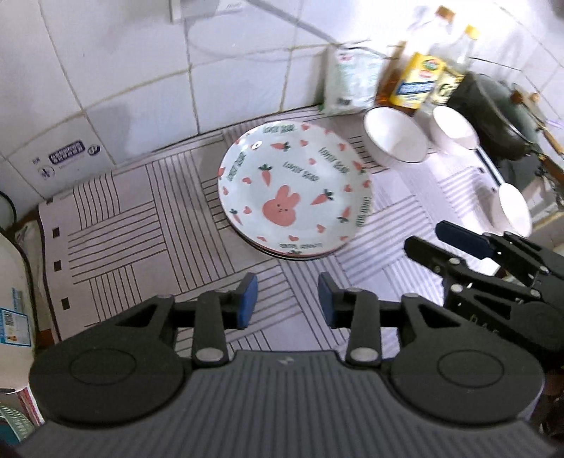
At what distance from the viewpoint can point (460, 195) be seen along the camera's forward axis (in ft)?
1.419

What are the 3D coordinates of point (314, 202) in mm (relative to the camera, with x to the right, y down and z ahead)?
(40, -22, 351)

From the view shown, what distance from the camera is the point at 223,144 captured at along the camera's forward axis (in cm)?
40.0

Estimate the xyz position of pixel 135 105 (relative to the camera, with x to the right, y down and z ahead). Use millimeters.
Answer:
(-204, -156, 294)

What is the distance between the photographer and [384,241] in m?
0.369

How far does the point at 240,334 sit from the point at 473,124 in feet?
2.414

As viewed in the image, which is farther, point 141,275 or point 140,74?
point 141,275

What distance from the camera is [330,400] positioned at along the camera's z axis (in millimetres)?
46

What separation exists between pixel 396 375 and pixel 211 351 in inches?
1.88

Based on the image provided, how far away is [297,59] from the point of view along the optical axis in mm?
358

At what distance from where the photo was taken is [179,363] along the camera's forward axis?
0.182 feet

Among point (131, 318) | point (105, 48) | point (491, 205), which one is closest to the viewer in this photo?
point (131, 318)

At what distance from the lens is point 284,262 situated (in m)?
0.339

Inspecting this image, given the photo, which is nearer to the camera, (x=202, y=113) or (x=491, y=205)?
(x=202, y=113)

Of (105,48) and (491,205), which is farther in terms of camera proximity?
(491,205)

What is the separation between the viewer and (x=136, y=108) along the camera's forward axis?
30.1cm

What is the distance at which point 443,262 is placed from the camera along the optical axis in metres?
0.147

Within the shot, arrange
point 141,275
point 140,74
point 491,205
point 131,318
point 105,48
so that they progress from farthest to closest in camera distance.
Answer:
point 491,205 → point 141,275 → point 140,74 → point 105,48 → point 131,318

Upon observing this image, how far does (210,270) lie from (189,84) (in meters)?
0.256

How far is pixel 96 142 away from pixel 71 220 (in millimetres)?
127

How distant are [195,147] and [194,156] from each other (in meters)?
0.018

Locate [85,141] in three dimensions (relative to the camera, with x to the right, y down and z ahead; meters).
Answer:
(-0.290, -0.113, 0.289)

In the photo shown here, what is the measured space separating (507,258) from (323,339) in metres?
0.231
